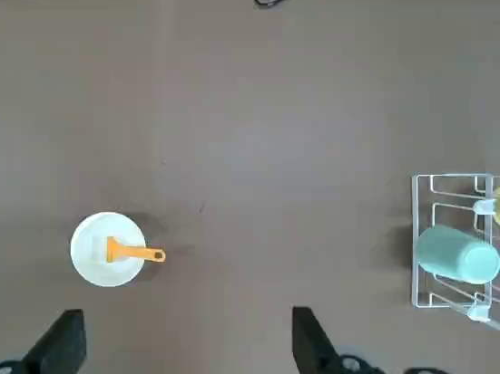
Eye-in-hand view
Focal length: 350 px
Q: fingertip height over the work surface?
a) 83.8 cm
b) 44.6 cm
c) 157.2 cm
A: b
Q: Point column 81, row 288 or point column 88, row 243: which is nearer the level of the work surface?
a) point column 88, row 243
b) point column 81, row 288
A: b
